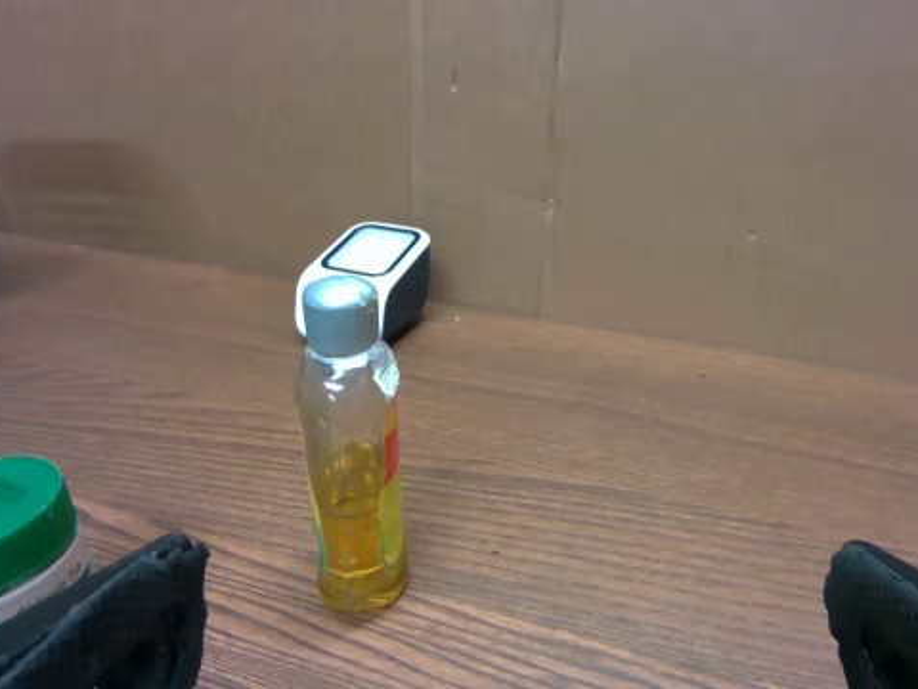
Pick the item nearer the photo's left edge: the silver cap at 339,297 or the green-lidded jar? The green-lidded jar.
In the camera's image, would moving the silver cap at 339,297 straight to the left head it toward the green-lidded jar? Yes.
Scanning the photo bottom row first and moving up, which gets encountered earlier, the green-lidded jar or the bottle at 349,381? The green-lidded jar.
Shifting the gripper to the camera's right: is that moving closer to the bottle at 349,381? No.
